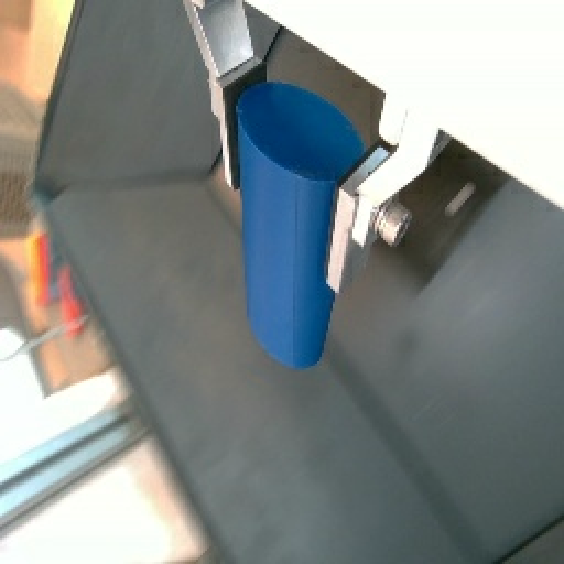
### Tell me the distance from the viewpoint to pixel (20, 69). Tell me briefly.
Maybe 1132 mm.

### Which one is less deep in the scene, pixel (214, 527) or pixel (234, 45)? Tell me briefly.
Pretty sure it's pixel (234, 45).

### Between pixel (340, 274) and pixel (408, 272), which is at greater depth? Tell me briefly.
Pixel (408, 272) is deeper.

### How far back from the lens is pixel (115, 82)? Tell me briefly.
434 mm.

